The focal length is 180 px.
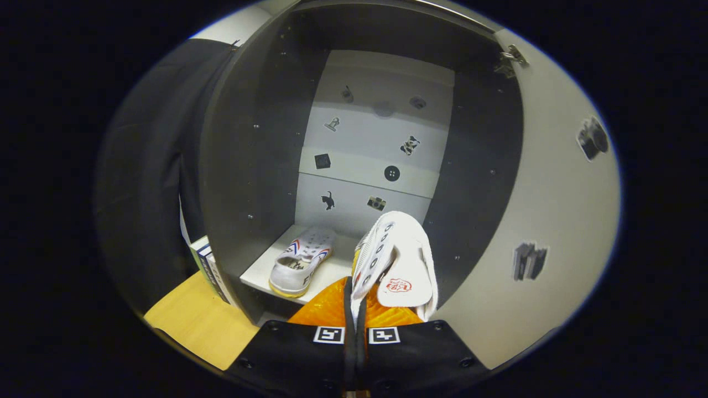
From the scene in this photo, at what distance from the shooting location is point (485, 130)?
20.3 centimetres

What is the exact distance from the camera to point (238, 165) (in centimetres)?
19.8

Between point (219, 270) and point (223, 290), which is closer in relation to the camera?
point (219, 270)

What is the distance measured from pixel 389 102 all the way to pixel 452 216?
1.075 feet

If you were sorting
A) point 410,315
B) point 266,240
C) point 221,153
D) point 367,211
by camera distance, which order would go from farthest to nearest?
point 367,211
point 266,240
point 221,153
point 410,315

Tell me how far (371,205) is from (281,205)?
0.698 feet

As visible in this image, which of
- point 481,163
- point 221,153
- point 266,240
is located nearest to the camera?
point 221,153

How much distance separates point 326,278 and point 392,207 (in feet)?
0.816

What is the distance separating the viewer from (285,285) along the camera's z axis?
213 mm

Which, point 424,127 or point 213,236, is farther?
point 424,127

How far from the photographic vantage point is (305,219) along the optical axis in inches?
18.72

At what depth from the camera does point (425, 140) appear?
383 mm

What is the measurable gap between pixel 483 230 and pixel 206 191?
1.114 ft

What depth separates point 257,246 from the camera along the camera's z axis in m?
0.290

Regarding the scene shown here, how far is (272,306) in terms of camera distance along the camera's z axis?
35.2 cm

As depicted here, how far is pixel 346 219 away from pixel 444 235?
24.8cm

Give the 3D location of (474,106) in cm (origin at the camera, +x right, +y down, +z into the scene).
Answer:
(21.2, -20.9, 23.1)

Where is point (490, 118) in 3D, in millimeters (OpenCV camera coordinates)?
(198, -153, 186)

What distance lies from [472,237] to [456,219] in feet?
0.227

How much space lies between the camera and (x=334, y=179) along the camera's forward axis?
432 millimetres

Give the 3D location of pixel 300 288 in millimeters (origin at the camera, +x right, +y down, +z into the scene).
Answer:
(-83, 133, 221)

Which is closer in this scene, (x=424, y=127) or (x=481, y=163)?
(x=481, y=163)

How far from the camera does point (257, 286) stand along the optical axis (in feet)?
0.755
